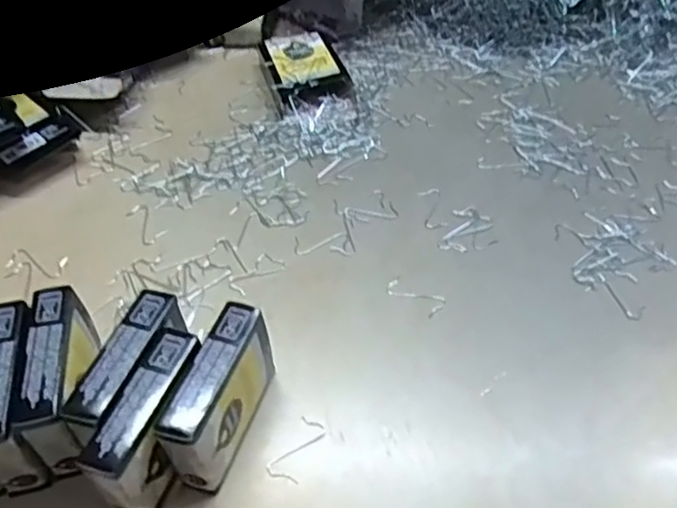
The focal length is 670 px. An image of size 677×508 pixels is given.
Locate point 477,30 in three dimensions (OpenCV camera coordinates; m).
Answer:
(0.117, -0.188, 0.568)

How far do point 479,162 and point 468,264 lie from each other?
96mm

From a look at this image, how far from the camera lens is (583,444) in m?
0.336

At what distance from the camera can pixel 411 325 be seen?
386mm

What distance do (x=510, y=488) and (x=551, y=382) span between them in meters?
0.067

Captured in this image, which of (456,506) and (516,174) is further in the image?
(516,174)

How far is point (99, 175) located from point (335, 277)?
0.616 feet

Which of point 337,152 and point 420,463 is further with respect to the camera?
point 337,152

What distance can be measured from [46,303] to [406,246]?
0.211 m

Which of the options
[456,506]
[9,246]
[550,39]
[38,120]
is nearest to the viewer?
[456,506]

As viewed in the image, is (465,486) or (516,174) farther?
(516,174)

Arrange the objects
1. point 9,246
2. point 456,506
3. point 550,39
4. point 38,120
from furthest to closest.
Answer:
point 550,39, point 38,120, point 9,246, point 456,506

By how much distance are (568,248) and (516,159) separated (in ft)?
0.283

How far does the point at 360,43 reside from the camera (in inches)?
22.63

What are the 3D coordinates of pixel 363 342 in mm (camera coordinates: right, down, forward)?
(14, 50, 378)

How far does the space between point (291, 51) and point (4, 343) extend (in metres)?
0.320

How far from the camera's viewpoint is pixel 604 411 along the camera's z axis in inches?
13.69

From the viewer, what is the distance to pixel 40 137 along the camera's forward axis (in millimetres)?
467

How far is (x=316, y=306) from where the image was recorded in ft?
1.290

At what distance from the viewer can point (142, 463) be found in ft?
0.940

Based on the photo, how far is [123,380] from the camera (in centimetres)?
29.7

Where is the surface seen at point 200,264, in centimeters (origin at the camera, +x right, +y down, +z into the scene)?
(-8.5, 0.6, 41.5)

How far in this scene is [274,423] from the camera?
34.4 cm
